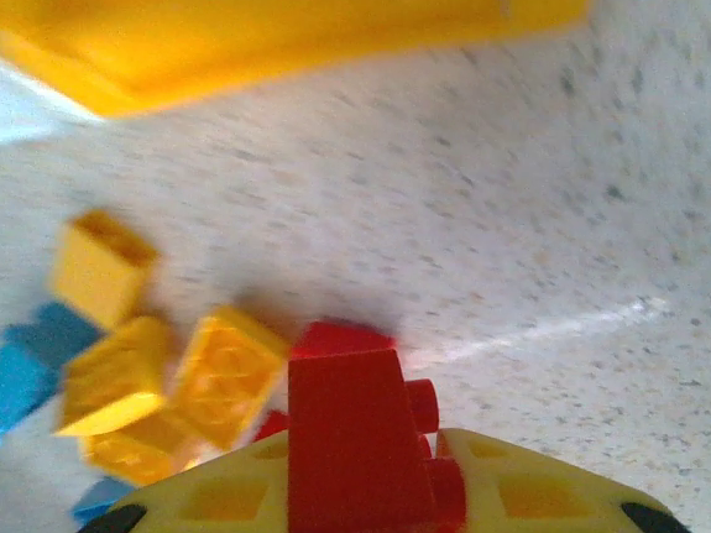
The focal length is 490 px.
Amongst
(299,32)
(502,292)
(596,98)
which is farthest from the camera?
(502,292)

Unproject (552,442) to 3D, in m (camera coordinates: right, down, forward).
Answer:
(0.072, 0.064, 0.172)

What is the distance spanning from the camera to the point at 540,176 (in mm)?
133

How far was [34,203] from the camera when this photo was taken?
199 millimetres

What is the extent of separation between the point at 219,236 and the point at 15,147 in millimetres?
89

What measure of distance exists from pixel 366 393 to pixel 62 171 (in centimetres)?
16.6

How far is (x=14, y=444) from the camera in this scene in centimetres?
29.7

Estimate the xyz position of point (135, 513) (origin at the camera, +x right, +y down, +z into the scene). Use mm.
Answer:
(-28, 32, 62)

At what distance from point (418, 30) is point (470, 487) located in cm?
8.3

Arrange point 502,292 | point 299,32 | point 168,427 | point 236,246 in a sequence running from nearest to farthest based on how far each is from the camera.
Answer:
point 299,32
point 502,292
point 236,246
point 168,427

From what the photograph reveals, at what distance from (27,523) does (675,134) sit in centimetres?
44.2

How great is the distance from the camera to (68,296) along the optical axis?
196 mm

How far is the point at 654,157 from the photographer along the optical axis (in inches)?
4.79

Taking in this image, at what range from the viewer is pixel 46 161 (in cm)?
18.7

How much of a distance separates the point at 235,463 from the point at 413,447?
0.091 ft

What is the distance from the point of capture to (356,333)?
17.2cm

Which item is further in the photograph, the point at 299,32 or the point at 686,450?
the point at 686,450

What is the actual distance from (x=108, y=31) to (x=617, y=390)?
0.173m

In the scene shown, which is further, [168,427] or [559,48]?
[168,427]

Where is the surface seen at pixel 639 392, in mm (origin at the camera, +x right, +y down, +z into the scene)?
(92, 41, 152)

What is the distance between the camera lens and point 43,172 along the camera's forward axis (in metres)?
0.190

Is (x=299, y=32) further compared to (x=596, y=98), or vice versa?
(x=596, y=98)

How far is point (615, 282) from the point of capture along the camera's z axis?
5.48 inches
